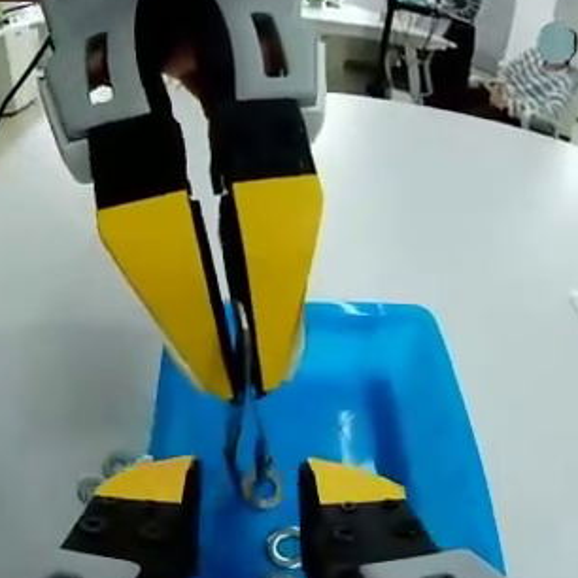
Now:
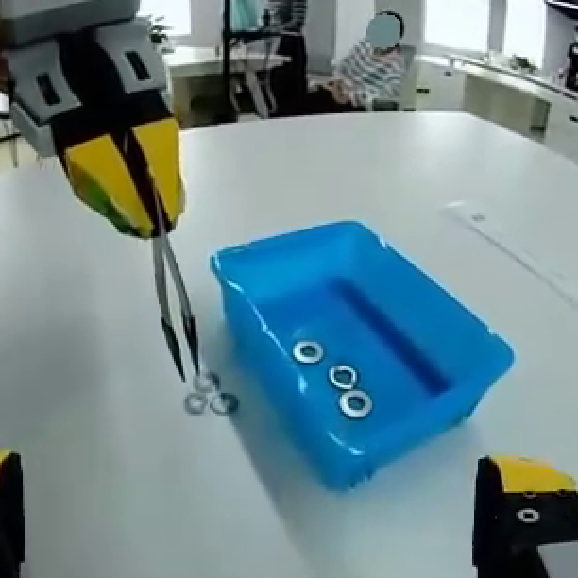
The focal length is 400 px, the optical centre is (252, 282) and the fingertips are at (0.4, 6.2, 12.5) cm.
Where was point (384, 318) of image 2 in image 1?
[397, 451]
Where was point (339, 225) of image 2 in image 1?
[408, 309]
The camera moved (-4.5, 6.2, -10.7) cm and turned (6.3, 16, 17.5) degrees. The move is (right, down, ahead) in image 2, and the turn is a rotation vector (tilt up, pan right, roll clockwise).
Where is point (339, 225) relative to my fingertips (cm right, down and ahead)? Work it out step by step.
Same point in image 1: (408, 309)
Lens distortion: small
With the camera's turn undone = (408, 309) rotated by (-6.3, -16, -17.5) degrees = (299, 321)
Shift in y = 321 - 225 = 96 px
Pixels from centre = 321 - 282 = 39 px
Depth = (focal length · move down - pixels from centre · move ahead) / shift = (400 · 6.2 - 39 · (-10.7)) / 96 = (2480 - (-417.3)) / 96 = 2897.3 / 96 = 30.2 cm
Right of the camera ≈ 6.7 cm
Down from the camera ≈ -4.4 cm
Offset = (right, down, depth) - fingertips = (6.7, -4.4, 30.2) - (0.4, 6.2, 12.5) = (6.3, -10.6, 17.7) cm
Between the fingers? no
